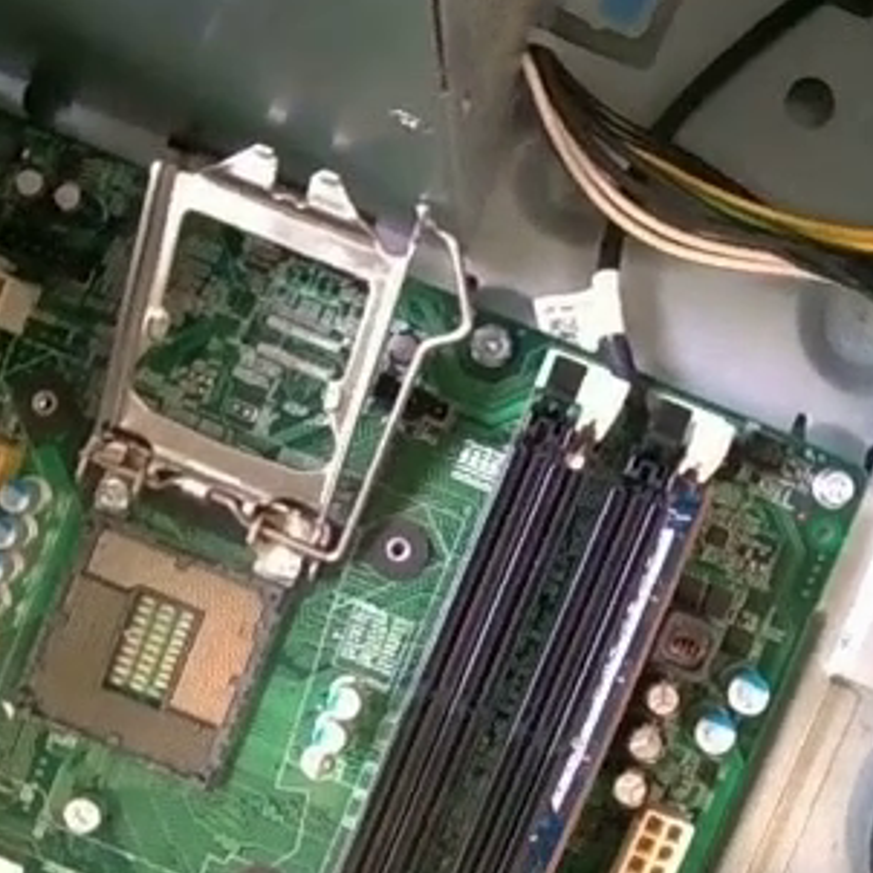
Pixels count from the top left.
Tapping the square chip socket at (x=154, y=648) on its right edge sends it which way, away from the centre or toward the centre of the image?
away from the centre
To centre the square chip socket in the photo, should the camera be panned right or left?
left
